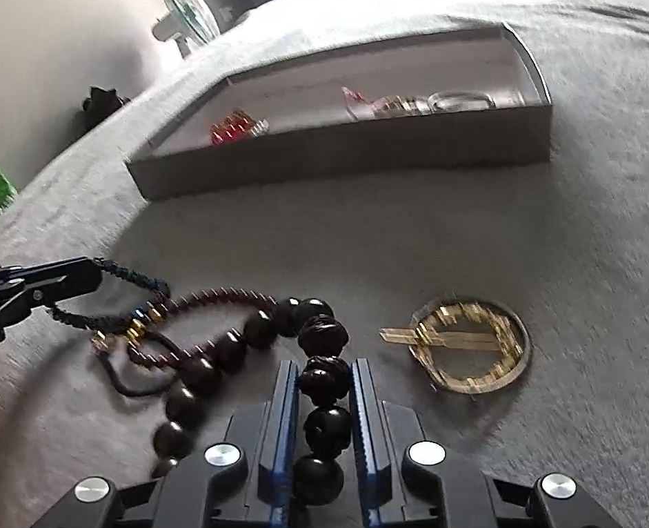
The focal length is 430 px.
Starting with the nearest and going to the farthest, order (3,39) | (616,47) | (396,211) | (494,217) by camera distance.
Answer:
(494,217) → (396,211) → (616,47) → (3,39)

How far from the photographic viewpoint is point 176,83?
64.9 centimetres

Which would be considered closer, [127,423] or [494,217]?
[127,423]

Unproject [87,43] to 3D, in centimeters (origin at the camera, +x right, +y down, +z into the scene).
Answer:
(-101.1, -95.2, 143.3)

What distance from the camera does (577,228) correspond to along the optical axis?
6.57 inches

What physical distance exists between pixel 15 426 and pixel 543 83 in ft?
1.119

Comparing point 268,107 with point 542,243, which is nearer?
point 542,243

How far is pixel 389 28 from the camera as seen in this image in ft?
1.684

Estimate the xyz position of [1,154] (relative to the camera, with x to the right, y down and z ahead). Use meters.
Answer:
(-1.171, -0.403, 1.175)

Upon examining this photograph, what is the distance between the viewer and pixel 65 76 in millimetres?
1371

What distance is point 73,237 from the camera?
31.9 centimetres

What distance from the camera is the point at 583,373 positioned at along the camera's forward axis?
0.121m

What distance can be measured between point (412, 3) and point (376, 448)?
0.741m

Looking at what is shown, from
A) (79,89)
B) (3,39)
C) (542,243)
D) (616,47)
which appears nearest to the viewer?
(542,243)

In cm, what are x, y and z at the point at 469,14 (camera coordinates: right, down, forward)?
(19.9, -34.3, 48.6)

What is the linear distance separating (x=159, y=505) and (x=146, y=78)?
81.84 inches

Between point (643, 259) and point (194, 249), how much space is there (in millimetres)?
234

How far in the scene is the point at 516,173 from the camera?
0.686ft

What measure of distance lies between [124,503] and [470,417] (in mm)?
104

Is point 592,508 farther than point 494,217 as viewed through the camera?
No

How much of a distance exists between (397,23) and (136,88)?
1588 mm

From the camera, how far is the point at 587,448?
0.334 ft

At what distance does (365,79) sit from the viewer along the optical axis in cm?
37.5
